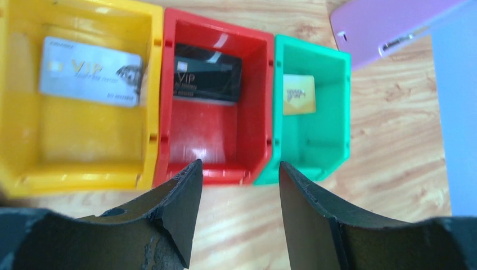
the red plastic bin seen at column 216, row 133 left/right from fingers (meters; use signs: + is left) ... +0.03
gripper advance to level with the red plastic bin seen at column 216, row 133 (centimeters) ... 13
